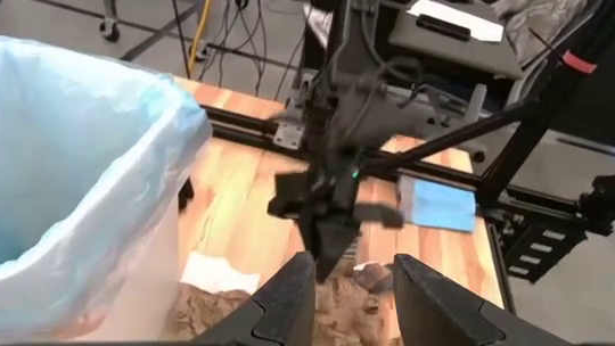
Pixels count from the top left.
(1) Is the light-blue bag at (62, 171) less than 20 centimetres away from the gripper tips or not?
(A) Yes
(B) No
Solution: (B) No
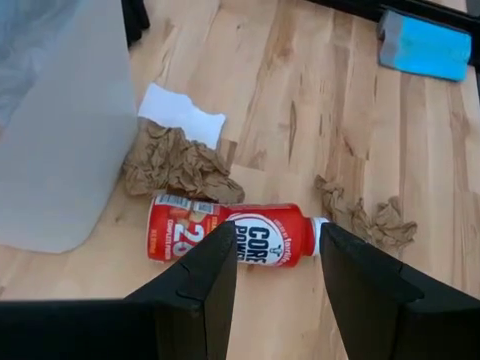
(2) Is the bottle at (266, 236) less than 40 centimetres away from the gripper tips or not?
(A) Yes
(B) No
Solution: (A) Yes
